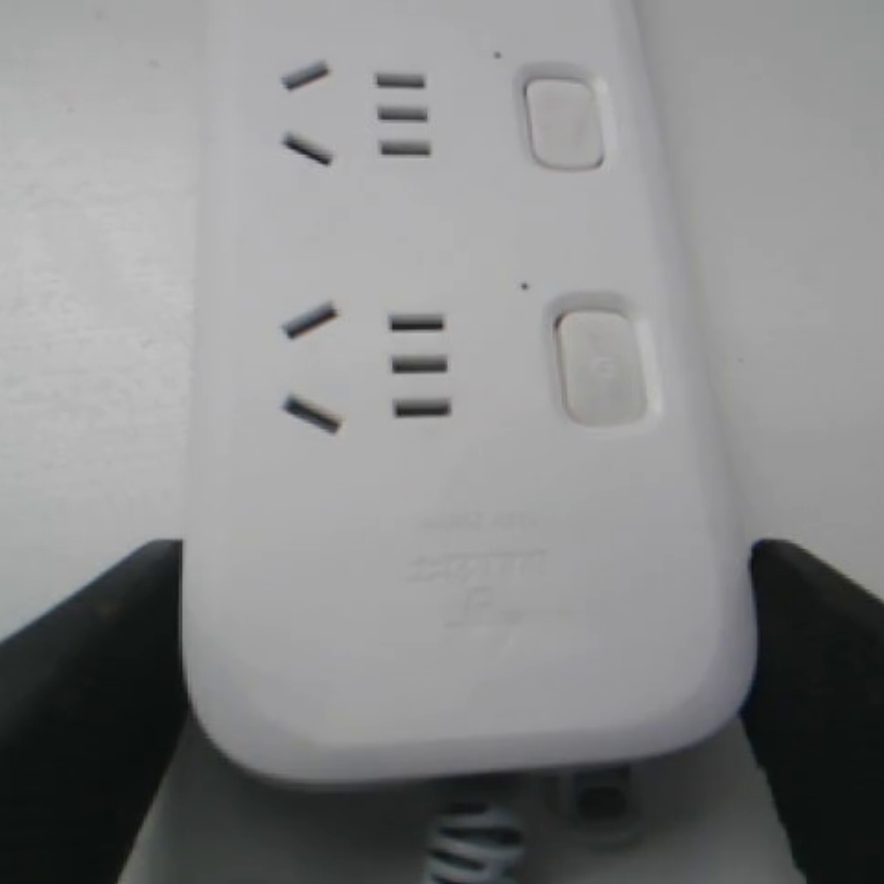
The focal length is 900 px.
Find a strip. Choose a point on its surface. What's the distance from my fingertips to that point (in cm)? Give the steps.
Where the fingertips would meet: at (477, 642), depth ~ 12.0 cm
Strip: at (452, 461), depth ~ 11.9 cm
Ahead = object depth - fingertip depth = 11.9 - 12.0 = -0.1 cm
Right of the fingertips ~ -0.3 cm
Down from the fingertips ~ -2.4 cm
Total distance = sqrt(ahead**2 + right**2 + down**2) = sqrt((-0.1)**2 + (-0.3)**2 + (-2.4)**2) = 2.4 cm
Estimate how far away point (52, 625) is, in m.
0.092
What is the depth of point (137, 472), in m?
0.140
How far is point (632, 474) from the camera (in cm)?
12.1
